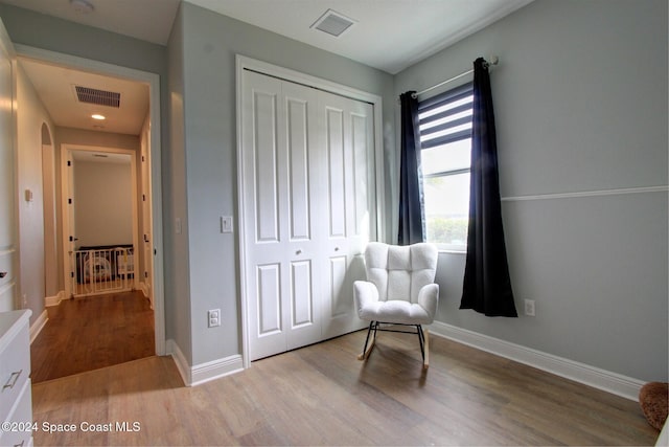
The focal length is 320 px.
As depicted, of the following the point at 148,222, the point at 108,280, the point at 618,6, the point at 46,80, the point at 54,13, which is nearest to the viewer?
the point at 618,6

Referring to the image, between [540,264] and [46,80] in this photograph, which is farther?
[46,80]

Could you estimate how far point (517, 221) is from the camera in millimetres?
2365

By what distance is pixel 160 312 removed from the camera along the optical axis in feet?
8.70

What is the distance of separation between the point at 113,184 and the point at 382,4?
6954mm

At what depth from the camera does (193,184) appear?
2.19 metres

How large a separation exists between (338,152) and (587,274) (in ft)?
6.79

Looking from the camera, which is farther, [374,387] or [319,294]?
[319,294]

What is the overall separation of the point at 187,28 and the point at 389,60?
5.88 ft

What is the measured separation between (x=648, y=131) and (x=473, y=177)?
996mm

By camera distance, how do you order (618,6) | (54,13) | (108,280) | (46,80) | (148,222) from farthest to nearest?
(108,280) → (148,222) → (46,80) → (54,13) → (618,6)

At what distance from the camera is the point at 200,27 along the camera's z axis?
7.32 ft

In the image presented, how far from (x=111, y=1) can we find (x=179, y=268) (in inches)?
72.9

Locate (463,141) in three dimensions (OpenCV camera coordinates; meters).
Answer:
(1.09, -0.69, 2.72)

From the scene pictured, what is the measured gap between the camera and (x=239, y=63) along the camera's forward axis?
238 cm

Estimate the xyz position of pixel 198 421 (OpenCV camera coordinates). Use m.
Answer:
(-0.74, 1.07, 1.74)

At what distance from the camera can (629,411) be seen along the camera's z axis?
1.74 m

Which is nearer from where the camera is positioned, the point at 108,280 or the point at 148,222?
the point at 148,222

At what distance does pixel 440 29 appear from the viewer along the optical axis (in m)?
2.61

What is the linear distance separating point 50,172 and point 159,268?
10.5 ft

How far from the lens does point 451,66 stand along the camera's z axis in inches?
110

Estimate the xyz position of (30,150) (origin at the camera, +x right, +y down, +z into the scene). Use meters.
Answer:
(-3.02, -0.73, 3.20)

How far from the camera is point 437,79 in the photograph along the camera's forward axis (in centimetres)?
292
